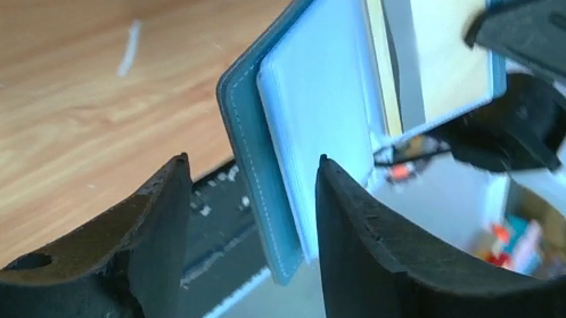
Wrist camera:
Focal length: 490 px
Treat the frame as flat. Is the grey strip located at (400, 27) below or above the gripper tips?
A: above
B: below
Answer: A
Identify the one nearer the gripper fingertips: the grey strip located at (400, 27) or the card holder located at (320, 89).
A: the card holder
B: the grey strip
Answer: A
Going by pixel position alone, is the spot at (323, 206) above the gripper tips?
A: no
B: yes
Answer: A
